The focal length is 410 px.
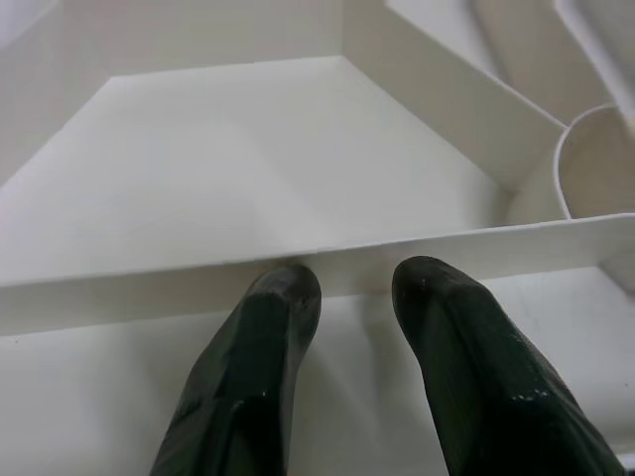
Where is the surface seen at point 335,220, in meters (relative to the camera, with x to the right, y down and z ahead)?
(0.005, -0.006, 0.149)

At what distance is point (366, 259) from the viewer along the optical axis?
0.102 metres

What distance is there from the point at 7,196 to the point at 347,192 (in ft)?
0.464

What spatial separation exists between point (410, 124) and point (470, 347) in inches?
5.37

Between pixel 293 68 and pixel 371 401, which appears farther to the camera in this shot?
pixel 293 68

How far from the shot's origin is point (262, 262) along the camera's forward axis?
0.311ft

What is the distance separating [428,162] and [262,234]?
74mm

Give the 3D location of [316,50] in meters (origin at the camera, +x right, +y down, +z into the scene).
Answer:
(-0.003, -0.096, 0.207)

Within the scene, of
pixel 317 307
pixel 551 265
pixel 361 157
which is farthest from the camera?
pixel 361 157

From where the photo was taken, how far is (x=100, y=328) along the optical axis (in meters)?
0.117

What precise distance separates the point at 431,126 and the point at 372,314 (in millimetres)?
104

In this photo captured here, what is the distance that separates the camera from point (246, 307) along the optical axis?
0.072m

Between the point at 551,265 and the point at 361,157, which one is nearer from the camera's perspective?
the point at 551,265

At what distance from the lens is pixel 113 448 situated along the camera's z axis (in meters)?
0.100

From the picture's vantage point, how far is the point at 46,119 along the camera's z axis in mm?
190

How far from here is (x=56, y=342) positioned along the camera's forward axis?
115 mm

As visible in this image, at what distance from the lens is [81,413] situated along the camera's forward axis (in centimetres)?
10.6

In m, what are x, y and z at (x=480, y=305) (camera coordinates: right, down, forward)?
(0.027, 0.012, 0.069)

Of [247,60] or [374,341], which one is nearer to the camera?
[374,341]

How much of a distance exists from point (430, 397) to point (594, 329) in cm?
6.6

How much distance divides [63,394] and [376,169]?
130mm

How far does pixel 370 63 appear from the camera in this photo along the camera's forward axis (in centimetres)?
20.3

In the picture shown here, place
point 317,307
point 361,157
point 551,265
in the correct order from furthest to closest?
1. point 361,157
2. point 551,265
3. point 317,307
